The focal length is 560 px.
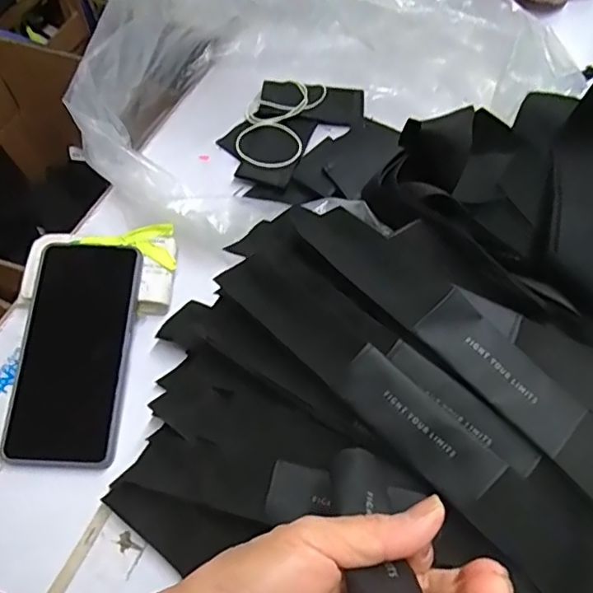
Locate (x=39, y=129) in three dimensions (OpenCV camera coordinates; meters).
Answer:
(-0.495, -0.322, 1.081)

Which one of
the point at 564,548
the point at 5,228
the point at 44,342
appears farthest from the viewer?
the point at 5,228

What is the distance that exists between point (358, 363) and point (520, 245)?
171 millimetres

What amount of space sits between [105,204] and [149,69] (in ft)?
0.434

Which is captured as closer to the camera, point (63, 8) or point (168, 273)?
point (168, 273)

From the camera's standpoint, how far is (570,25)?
2.098ft

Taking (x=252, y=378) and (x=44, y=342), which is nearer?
(x=252, y=378)

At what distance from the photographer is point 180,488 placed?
361 mm

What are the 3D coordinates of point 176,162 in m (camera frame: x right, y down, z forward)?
(-0.116, -0.130, 0.544)

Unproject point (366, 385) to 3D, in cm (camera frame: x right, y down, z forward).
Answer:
(4.1, 5.2, 32.9)

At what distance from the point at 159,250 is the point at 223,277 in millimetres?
116

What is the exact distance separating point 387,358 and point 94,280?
235 millimetres

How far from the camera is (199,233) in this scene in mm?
451

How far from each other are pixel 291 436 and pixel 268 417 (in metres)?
0.018

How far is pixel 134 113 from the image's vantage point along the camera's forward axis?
0.535 m

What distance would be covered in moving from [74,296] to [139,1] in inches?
9.56

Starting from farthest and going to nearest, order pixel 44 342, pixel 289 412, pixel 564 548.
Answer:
pixel 44 342 → pixel 289 412 → pixel 564 548

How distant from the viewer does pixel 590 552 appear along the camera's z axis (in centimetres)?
30.0

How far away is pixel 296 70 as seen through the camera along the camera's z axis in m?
0.609

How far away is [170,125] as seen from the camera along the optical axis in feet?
1.806

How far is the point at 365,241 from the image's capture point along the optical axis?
14.55 inches

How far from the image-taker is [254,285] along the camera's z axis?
0.362 metres

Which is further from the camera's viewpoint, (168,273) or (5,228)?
(5,228)
